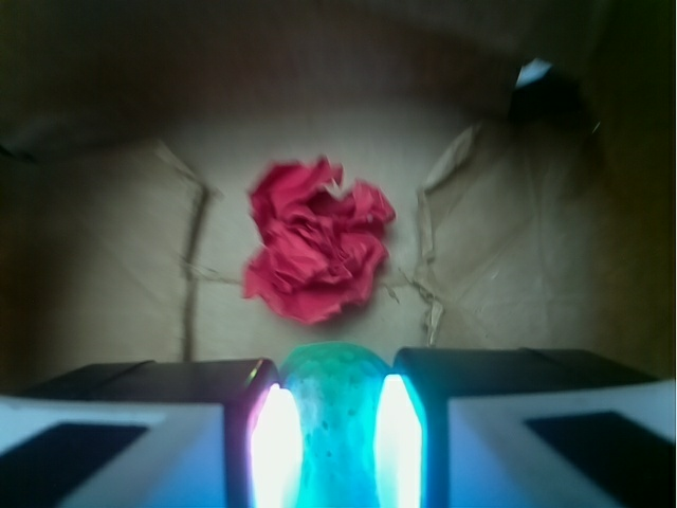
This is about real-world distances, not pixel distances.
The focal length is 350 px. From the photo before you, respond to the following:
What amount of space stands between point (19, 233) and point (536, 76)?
9.53 inches

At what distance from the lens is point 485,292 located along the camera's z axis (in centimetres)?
14.4

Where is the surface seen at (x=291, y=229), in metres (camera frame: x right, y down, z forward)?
(-0.010, -0.010, 0.119)

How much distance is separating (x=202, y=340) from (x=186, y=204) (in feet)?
0.20

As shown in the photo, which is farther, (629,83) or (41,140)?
(41,140)

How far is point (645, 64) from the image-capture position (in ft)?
0.24

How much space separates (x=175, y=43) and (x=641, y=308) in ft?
0.67

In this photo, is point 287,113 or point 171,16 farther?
point 287,113

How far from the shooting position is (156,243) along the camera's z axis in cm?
15.5

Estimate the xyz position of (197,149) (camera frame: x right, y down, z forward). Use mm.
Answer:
(-58, -51, 160)

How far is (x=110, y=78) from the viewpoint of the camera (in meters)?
0.14

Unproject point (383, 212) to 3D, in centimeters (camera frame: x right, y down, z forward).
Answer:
(2.3, -1.8, 13.2)

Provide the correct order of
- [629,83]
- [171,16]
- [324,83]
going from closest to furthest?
[629,83] < [171,16] < [324,83]

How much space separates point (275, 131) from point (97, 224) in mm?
94

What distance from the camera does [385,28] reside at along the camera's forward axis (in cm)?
13.1

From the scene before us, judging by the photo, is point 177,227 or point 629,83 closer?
point 629,83

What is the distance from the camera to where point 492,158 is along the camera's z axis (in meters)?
0.14

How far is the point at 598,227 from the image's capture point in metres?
0.13

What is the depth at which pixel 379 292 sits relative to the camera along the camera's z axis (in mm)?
149

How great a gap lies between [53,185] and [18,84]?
5.2cm

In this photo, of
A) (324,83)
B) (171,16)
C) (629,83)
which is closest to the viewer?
(629,83)

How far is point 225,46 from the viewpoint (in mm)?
139

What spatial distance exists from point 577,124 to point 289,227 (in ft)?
0.39
